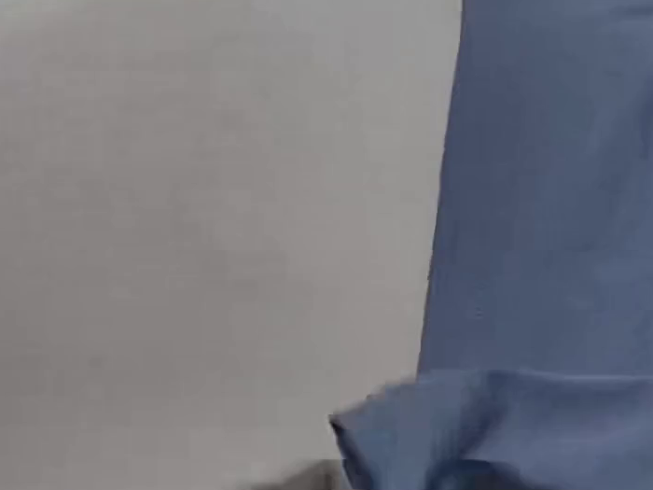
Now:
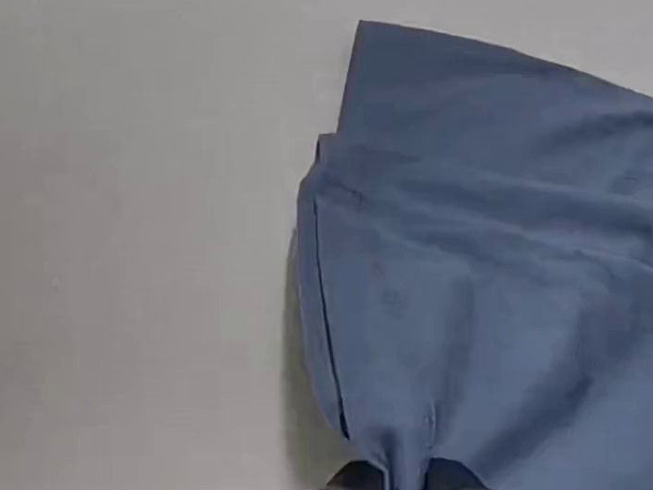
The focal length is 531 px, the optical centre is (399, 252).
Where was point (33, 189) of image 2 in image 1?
[148, 135]
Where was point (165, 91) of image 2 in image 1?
[263, 55]
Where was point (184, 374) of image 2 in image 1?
[326, 252]
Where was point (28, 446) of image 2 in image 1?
[162, 337]
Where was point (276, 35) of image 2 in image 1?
[354, 9]
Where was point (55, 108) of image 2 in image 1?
[159, 78]
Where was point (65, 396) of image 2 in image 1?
[202, 286]
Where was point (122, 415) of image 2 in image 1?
[265, 294]
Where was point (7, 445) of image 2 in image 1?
[138, 339]
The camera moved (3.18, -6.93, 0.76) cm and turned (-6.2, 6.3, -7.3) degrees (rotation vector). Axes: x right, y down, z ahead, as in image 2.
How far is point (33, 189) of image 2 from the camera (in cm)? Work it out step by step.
Same point in image 1: (148, 135)
Lens distortion: too large to triangulate
Depth by eye: about 20.7 cm
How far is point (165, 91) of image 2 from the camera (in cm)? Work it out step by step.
Same point in image 1: (263, 55)
Lens distortion: too large to triangulate
Depth by eye: about 25.4 cm
